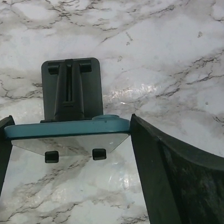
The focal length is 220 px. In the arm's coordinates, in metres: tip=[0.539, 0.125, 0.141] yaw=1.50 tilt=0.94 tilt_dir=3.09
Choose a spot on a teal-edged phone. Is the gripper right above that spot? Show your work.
Teal-edged phone: pixel (68, 129)
Spot straight below the gripper: (71, 121)
Error right in the picture ≈ 0.001 m
Error up in the picture ≈ -0.001 m
Picture right, in the arm's axes = (cos(yaw), sin(yaw)) = (cos(1.50), sin(1.50)) = (0.071, 0.997)
Picture up, in the arm's axes = (-sin(yaw), cos(yaw)) = (-0.997, 0.071)
Move = error right * picture right + error up * picture up = 0.001 * (0.071, 0.997) + (-0.001) * (-0.997, 0.071) = (0.001, 0.001) m
New position = tip + move = (0.539, 0.125) + (0.001, 0.001) = (0.540, 0.126) m
Length of the move = sqrt(0.001^2 + 0.001^2) = 0.001 m
Lined up (within 0.02 m)? 0.001 < 0.02, so yes
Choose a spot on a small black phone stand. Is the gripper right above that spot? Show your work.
Small black phone stand: pixel (71, 89)
Spot straight below the gripper: (71, 121)
Error right in the picture ≈ -0.006 m
Error up in the picture ≈ 0.028 m
Picture right, in the arm's axes = (cos(yaw), sin(yaw)) = (cos(1.50), sin(1.50)) = (0.071, 0.997)
Picture up, in the arm's axes = (-sin(yaw), cos(yaw)) = (-0.997, 0.071)
Move = error right * picture right + error up * picture up = -0.006 * (0.071, 0.997) + 0.028 * (-0.997, 0.071) = (-0.028, -0.004) m
New position = tip + move = (0.539, 0.125) + (-0.028, -0.004) = (0.511, 0.121) m
Length of the move = sqrt((-0.028)^2 + (-0.004)^2) = 0.028 m
Lined up (within 0.02 m)? 0.028 >= 0.02, so no
